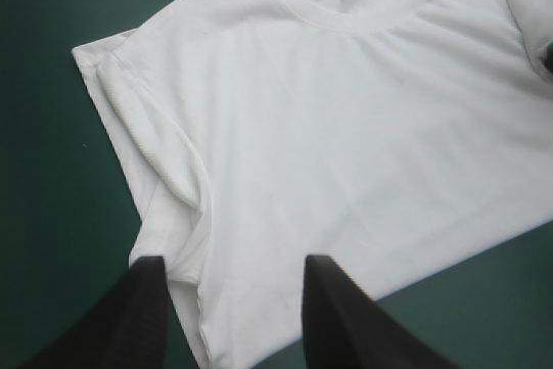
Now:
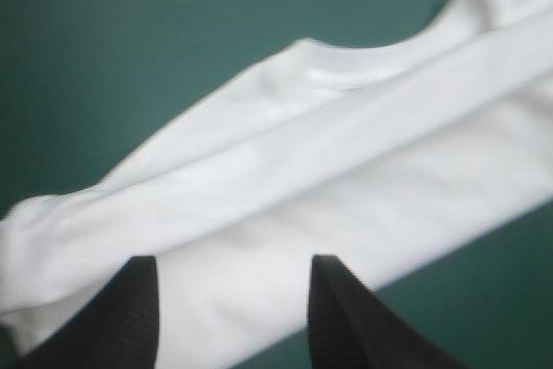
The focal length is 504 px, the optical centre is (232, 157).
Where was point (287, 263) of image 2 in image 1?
[289, 183]
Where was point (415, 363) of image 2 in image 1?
on the gripper
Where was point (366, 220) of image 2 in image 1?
[347, 151]
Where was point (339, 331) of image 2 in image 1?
on the gripper
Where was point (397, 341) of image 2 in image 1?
on the gripper
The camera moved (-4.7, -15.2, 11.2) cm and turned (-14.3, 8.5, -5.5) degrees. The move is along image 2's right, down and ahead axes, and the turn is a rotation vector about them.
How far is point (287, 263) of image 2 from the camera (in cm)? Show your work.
Match in image 1: (289, 183)
Lens distortion: small
Without the rotation = (289, 183) rotated by (14.3, -8.5, 5.5) degrees = (217, 58)
Parallax in y = 58 - 263 = -205 px
Pixels from centre = 58 - 157 = -99 px
Depth = (focal length * move down - pixels from centre * move ahead) / parallax = (504 * (-15.2) - (-99) * 11.2) / (-205) = (-7660.8 - (-1108.8)) / (-205) = -6552 / (-205) = 32.0 cm
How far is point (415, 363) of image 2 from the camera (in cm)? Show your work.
Match in image 1: it moves with the camera, so can't triangulate
Depth ~ 7.4 cm
